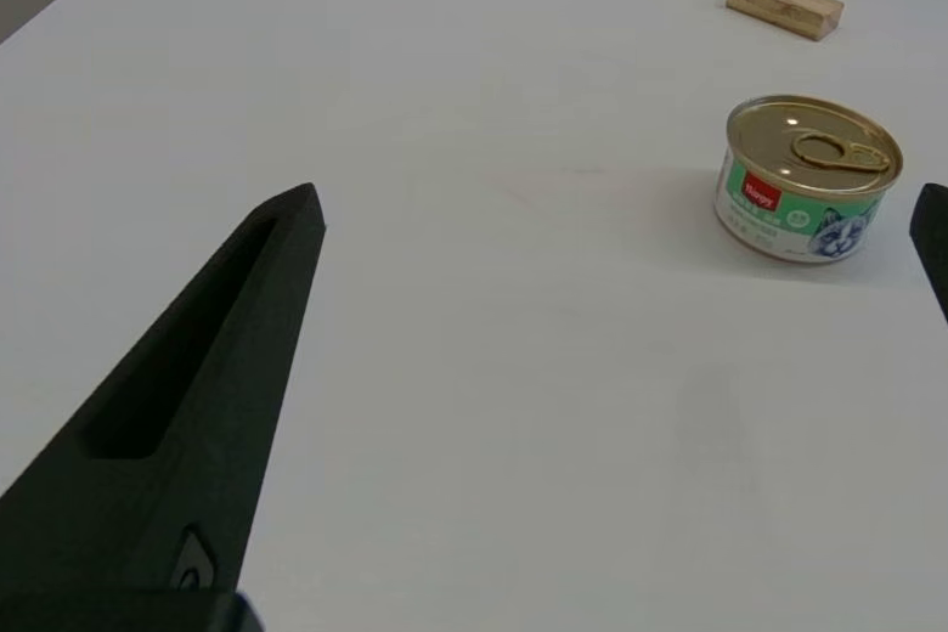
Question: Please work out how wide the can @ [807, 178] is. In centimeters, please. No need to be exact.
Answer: About 6 centimeters, judging by the image.

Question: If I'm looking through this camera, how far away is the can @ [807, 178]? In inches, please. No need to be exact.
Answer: Around 11 inches.

